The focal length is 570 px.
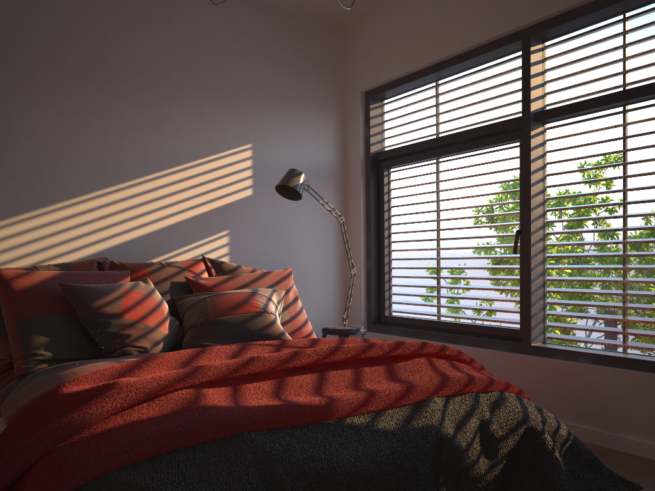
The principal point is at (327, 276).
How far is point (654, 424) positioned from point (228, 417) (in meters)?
2.18

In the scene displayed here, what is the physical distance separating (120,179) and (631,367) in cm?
318

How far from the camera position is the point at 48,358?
2.69m

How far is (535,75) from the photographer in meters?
3.36

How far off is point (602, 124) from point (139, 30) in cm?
292

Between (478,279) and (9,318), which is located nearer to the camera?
(9,318)

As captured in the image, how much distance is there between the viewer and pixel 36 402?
1.97 meters

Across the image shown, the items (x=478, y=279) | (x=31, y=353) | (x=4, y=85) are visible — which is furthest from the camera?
(x=478, y=279)

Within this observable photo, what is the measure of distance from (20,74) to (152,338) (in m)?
1.82

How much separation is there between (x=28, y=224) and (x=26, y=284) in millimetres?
692

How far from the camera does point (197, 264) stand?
371 cm

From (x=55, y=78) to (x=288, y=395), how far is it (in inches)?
104

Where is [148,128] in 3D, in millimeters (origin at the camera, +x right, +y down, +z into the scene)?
(-1190, -985, 3757)

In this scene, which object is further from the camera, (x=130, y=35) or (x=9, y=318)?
(x=130, y=35)

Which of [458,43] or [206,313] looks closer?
[206,313]

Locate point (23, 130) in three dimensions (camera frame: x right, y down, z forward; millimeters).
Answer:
(-1790, -863, 3334)

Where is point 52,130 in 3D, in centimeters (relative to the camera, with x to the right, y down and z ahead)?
(-166, -89, 342)

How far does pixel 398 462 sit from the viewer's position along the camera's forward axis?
1.90 m

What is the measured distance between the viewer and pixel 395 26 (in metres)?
4.19

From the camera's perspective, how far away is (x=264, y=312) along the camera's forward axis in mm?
3073

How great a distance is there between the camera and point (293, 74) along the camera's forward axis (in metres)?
4.40

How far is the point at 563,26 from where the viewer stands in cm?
319

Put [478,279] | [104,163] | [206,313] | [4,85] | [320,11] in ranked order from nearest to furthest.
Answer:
[206,313] → [4,85] → [104,163] → [478,279] → [320,11]
